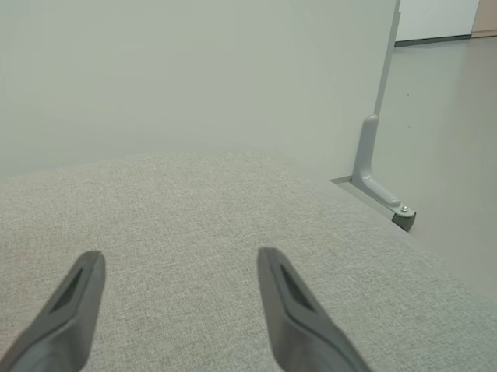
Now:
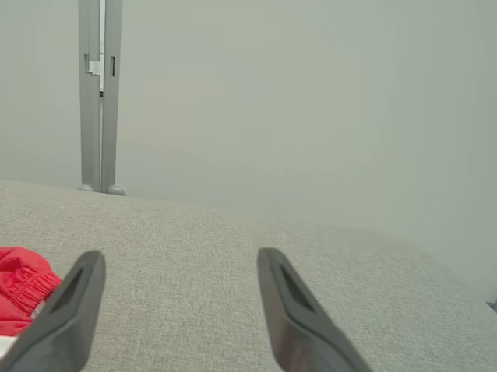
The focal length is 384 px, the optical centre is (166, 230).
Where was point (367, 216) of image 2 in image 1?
[221, 133]
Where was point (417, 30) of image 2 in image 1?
out of view
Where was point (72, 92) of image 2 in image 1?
out of view
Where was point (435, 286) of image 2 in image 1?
[263, 170]
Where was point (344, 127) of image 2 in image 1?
[170, 54]
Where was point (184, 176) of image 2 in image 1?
[36, 149]
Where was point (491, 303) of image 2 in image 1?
[349, 177]
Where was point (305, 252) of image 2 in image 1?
[143, 178]
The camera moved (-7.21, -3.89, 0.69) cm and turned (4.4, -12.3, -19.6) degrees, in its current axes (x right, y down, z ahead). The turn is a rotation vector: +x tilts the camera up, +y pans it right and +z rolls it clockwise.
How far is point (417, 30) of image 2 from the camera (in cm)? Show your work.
In image 1: out of view, so can't triangulate
Estimated depth: about 64.9 cm
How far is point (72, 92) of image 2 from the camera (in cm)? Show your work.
In image 1: out of view, so can't triangulate
Estimated depth: about 75.1 cm
